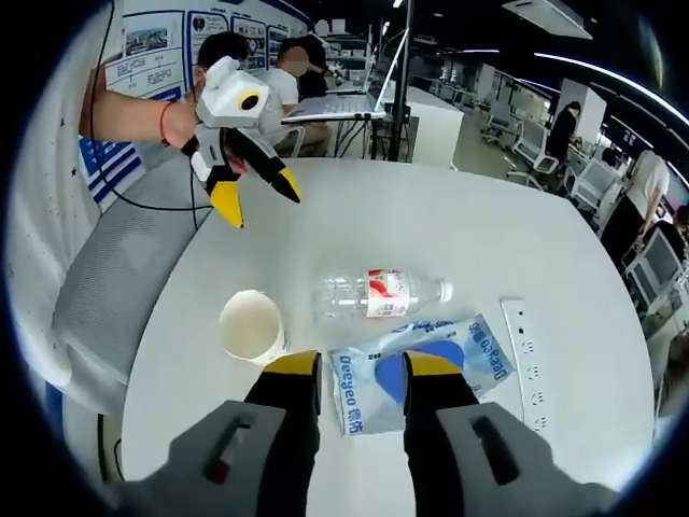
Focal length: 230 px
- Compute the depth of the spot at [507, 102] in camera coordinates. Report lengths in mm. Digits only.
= 3430
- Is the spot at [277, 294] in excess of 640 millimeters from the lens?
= no
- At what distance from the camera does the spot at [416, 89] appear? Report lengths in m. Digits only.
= 2.489
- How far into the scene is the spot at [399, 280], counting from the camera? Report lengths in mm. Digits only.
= 266
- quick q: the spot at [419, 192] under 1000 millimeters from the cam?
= yes
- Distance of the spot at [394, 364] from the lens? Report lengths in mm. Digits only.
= 235
